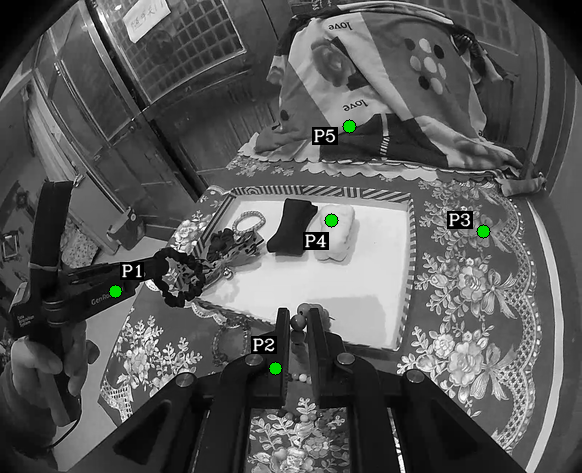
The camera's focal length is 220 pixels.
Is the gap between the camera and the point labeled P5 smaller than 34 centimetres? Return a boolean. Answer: False
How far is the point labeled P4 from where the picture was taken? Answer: 30.5 centimetres
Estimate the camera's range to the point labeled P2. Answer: 7.8 centimetres
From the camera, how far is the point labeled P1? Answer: 13.0 centimetres
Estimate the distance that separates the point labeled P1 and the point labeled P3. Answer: 46.4 centimetres
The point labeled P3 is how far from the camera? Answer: 26.2 centimetres
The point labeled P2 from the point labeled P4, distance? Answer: 25.3 centimetres
